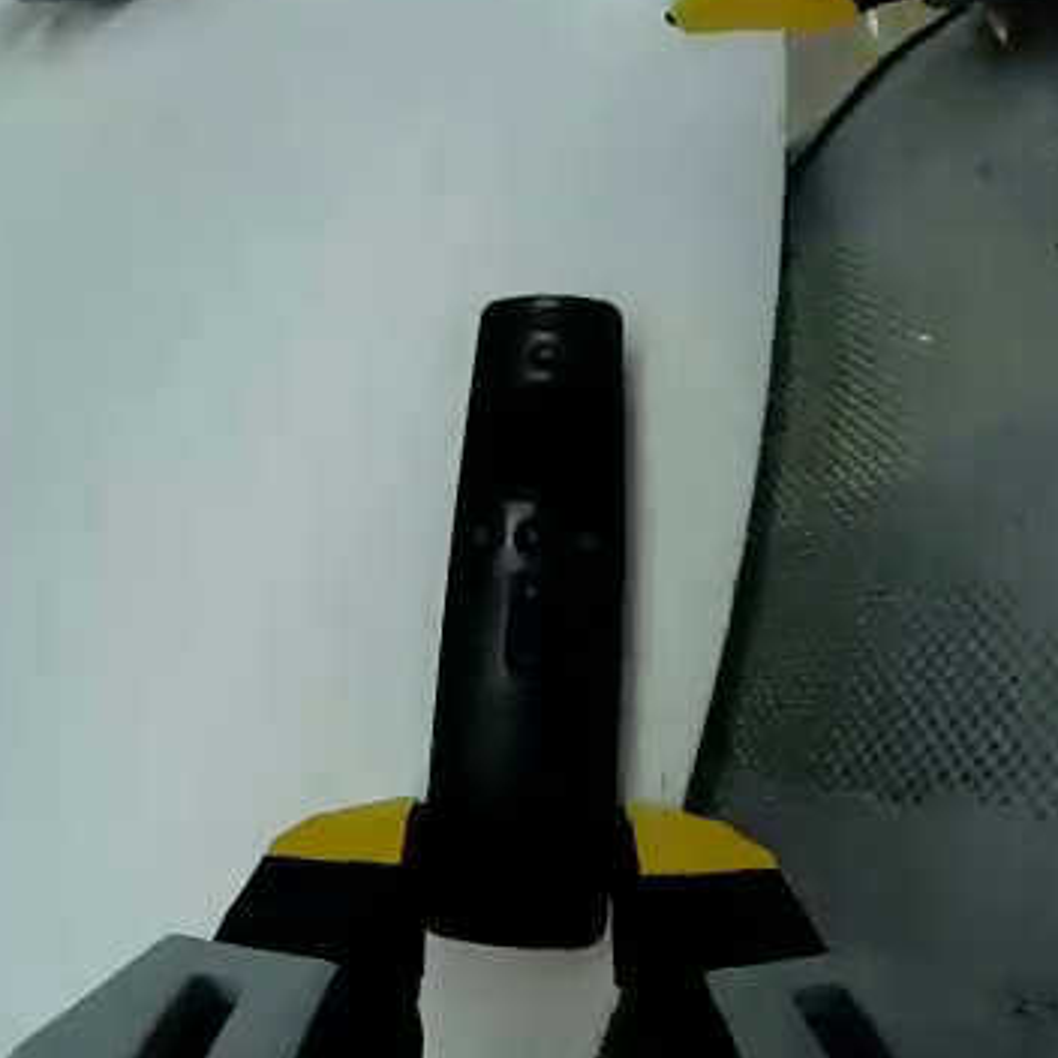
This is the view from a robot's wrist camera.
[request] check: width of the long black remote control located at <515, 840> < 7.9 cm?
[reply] Yep
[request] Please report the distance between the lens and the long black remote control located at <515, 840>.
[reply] 4.0 in
